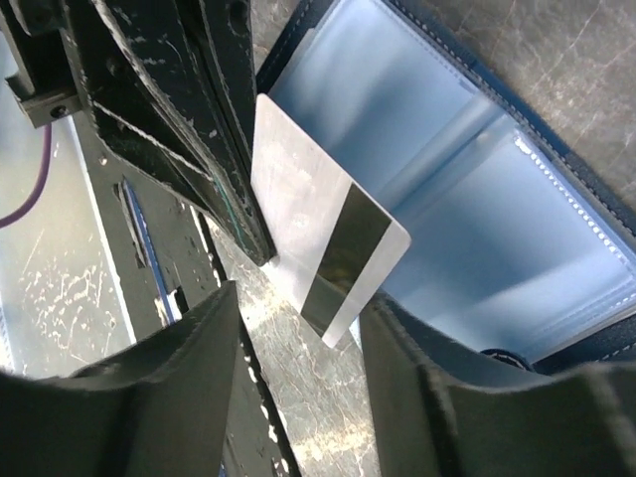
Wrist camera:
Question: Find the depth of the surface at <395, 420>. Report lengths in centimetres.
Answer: ~9.1 cm

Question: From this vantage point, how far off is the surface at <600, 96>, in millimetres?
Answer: ~130 mm

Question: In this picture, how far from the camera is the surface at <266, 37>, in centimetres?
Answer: ~21.9 cm

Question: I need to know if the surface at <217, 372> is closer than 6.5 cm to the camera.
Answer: No

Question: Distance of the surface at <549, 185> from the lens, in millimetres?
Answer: ~133 mm

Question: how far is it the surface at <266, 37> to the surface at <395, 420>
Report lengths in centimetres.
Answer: ~19.6 cm

